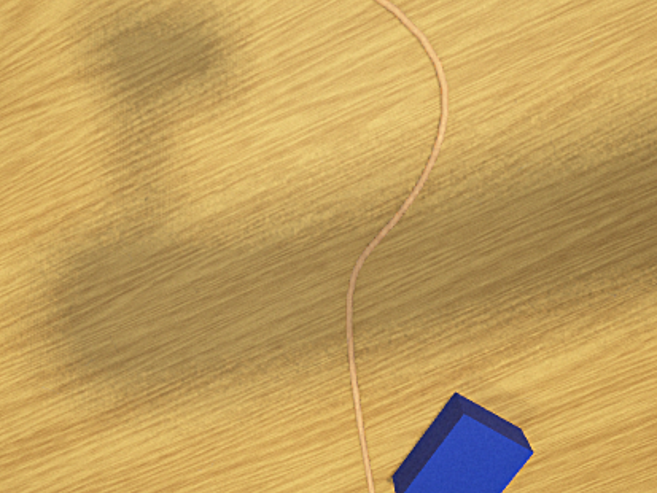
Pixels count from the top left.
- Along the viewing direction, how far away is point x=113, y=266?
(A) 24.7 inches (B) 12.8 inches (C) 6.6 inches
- (B) 12.8 inches
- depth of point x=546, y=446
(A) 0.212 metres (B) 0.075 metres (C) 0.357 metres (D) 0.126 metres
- (C) 0.357 metres
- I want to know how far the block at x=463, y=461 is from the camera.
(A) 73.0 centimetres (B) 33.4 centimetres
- (B) 33.4 centimetres
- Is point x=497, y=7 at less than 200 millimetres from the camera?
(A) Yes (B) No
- (B) No
